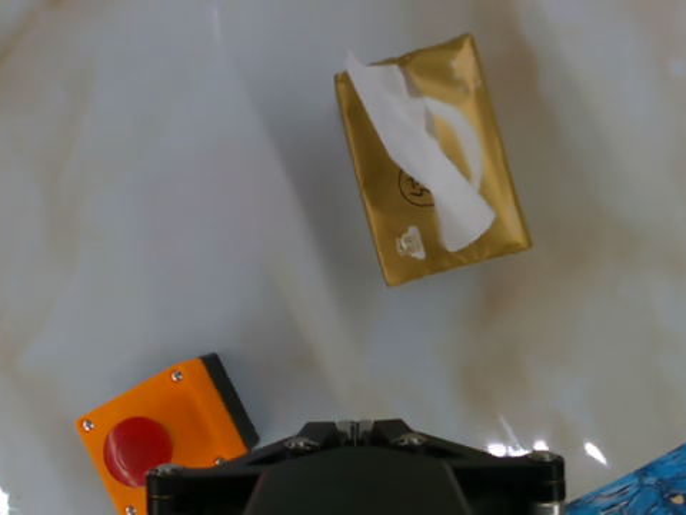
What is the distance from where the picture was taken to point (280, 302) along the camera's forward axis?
17.68 inches

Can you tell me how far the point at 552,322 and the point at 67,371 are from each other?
0.341 metres

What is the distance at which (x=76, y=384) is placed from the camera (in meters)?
0.469

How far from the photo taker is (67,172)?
0.472 meters

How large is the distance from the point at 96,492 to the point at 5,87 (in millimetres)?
300

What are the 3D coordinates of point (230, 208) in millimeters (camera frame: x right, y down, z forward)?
(-79, -35, 455)

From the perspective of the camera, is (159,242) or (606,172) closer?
(606,172)

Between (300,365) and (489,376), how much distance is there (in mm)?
129

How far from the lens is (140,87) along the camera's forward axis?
18.31 inches

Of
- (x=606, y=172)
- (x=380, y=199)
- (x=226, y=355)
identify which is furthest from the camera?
(x=226, y=355)

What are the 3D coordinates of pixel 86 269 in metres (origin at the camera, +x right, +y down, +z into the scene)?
(-0.184, 0.009, 0.469)

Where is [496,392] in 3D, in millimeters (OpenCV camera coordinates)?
(103, 90, 428)

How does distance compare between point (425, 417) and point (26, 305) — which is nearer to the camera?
point (425, 417)

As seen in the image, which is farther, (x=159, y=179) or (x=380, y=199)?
(x=159, y=179)

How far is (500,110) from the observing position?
0.430 m

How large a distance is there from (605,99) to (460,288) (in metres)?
0.155

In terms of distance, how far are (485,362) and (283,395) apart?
0.140 m

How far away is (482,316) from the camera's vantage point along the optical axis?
43.0 cm

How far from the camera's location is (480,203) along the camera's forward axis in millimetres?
350

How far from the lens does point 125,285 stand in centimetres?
46.5

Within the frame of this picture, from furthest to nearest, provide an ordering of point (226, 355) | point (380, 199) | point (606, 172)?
point (226, 355), point (606, 172), point (380, 199)

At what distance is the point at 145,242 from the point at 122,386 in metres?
0.104

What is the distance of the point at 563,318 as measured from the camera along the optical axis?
0.422 metres
